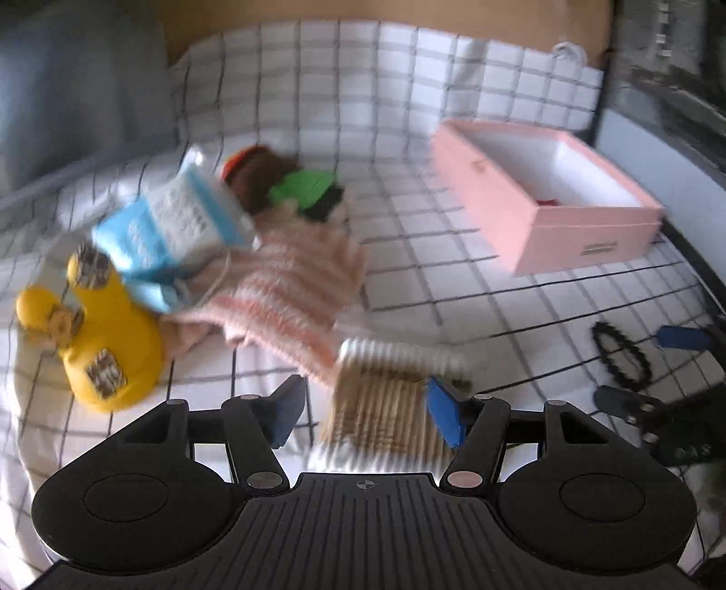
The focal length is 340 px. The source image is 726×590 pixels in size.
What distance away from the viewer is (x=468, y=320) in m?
0.23

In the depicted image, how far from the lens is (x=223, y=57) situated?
0.30 m

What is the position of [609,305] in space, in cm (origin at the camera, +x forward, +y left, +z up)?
(24.2, -21.5, -0.4)

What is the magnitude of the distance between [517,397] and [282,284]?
0.16m

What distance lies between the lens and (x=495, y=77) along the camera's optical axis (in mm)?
331

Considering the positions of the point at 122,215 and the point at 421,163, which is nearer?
the point at 122,215

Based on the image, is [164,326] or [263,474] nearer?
[263,474]

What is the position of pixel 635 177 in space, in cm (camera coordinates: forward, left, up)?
(31.9, -35.7, 16.2)

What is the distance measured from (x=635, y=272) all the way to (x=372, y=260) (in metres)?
0.28

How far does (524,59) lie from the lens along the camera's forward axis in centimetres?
30.7

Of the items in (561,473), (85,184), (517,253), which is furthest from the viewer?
(85,184)

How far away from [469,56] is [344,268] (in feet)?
0.99

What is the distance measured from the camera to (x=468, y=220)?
1.044 ft

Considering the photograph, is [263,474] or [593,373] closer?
[263,474]

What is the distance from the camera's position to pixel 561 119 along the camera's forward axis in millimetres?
367

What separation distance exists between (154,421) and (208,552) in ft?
0.17

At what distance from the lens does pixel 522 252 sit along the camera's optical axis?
0.25 meters

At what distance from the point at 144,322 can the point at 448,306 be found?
0.22 m

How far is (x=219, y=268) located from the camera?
0.23 metres

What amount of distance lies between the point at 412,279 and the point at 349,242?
0.06 metres

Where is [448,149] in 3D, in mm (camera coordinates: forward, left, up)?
(338, -92, 165)

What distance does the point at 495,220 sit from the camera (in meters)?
0.28

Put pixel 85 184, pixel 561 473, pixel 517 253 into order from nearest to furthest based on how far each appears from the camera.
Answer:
pixel 561 473
pixel 517 253
pixel 85 184
